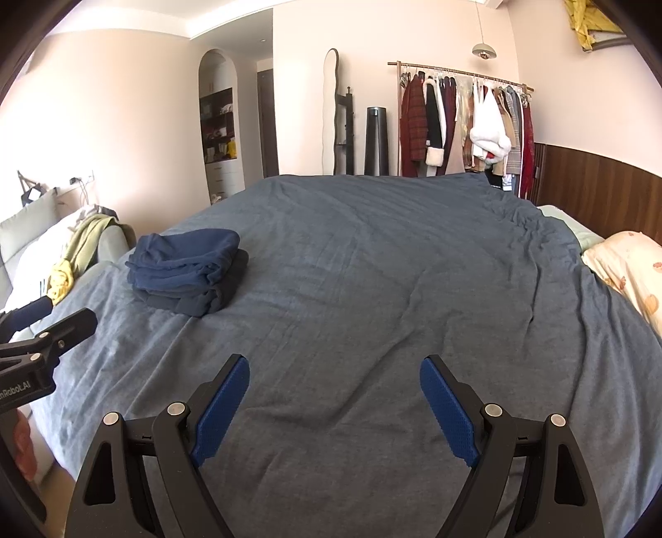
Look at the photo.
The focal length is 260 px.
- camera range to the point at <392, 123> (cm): 161
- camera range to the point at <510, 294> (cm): 44
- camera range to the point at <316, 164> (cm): 198
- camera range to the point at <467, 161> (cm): 133
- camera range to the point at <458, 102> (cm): 116
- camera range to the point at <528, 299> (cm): 42
